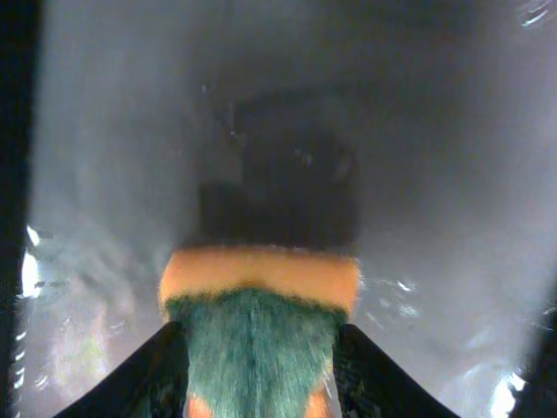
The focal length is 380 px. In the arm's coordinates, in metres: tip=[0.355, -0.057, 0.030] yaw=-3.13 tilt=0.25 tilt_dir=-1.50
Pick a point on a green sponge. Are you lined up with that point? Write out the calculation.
Green sponge: pixel (261, 334)
Where the gripper would land: (257, 322)
Error right in the picture ≈ 0.001 m
Error up in the picture ≈ -0.004 m
Picture right, in the arm's axes = (cos(yaw), sin(yaw)) = (cos(-3.13), sin(-3.13)) = (-1.000, -0.012)
Picture up, in the arm's axes = (-sin(yaw), cos(yaw)) = (0.012, -1.000)
Move = error right · picture right + error up · picture up = 0.001 · (-1.000, -0.012) + (-0.004) · (0.012, -1.000) = (-0.001, 0.004) m
New position = tip + move = (0.355, -0.057) + (-0.001, 0.004) = (0.354, -0.053) m
Distance to move = √((-0.001)² + 0.004²) = 0.004 m
Lined up (within 0.02 m)? 0.004 < 0.02, so yes
